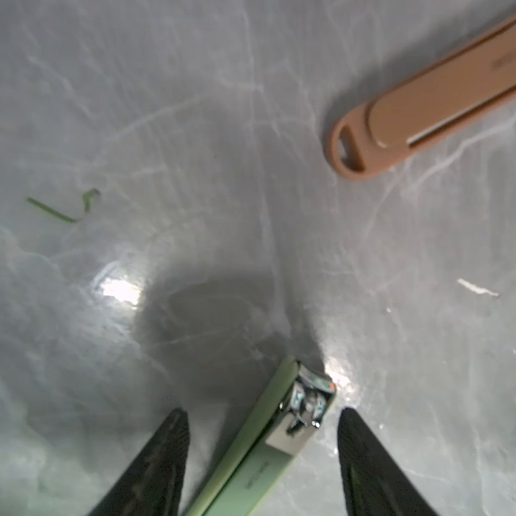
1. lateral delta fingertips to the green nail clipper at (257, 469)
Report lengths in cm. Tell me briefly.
Close to 0.4 centimeters left.
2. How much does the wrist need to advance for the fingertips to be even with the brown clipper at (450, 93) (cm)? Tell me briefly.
It's 2.9 centimeters.
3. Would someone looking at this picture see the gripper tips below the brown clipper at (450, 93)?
Yep.
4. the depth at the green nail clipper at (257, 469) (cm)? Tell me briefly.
The green nail clipper at (257, 469) sits about 9.9 centimeters away.
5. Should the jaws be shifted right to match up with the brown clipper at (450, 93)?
yep
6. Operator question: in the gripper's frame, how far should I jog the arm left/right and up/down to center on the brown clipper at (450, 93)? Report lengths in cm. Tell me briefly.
The gripper should go 5.1 centimeters right and 9.1 centimeters up.
